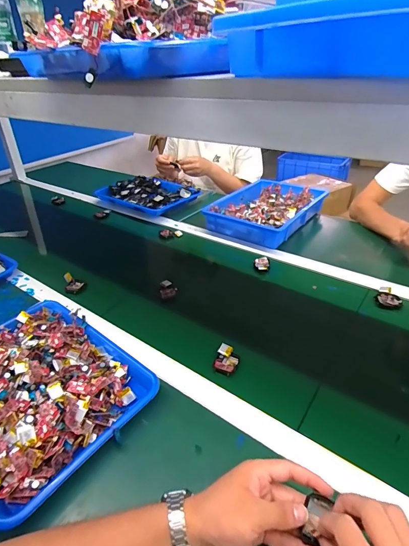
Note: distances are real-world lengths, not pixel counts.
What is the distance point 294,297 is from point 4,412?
613 mm

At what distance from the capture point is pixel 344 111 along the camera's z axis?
24.7 cm

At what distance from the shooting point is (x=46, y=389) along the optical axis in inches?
17.77

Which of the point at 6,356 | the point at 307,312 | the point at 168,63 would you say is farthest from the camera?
the point at 307,312

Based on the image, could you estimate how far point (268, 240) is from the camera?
84.2 centimetres

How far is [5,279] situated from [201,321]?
0.46m

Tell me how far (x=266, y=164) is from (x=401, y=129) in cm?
268.4

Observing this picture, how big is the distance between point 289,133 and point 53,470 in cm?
45.0

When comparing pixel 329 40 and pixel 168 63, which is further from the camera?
pixel 168 63

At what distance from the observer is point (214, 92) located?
0.29 meters

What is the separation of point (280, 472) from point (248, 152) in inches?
41.28

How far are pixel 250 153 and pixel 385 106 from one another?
3.269 feet

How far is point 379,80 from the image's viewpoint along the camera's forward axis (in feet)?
0.74

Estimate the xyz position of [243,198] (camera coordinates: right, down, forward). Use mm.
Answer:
(121, -235, 1045)

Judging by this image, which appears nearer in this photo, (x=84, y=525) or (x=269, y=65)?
(x=269, y=65)

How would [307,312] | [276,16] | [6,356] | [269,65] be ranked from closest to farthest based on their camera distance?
1. [276,16]
2. [269,65]
3. [6,356]
4. [307,312]

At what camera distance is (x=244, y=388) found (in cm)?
52.5

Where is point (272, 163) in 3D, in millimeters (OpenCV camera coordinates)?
(557, -913, 2758)

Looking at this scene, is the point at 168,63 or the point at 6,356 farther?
the point at 6,356

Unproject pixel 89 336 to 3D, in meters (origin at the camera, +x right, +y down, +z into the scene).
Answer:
(-0.202, 0.111, 0.572)

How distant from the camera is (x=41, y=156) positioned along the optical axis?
65.53 inches

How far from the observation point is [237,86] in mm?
284

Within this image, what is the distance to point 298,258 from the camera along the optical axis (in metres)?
0.81
